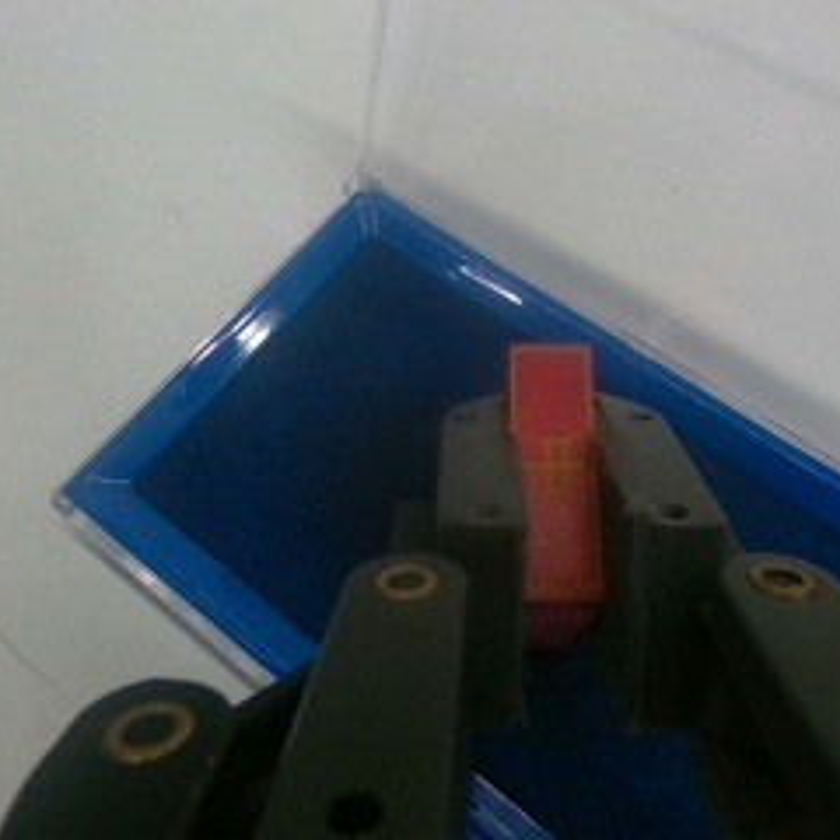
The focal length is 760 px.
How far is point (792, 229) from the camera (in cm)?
17.0
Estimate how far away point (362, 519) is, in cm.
13.0
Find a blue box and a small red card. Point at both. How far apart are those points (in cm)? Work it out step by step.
Blue box: at (267, 421), depth ≈ 13.7 cm
Small red card: at (551, 467), depth ≈ 9.4 cm
Offset across the image ≈ 4.7 cm
Depth offset = 13.7 - 9.4 = 4.3 cm
Straight-line distance = sqrt(offset across the image^2 + depth offset^2) = sqrt(4.7^2 + 4.3^2) = 6.4 cm
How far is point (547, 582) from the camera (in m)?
0.088
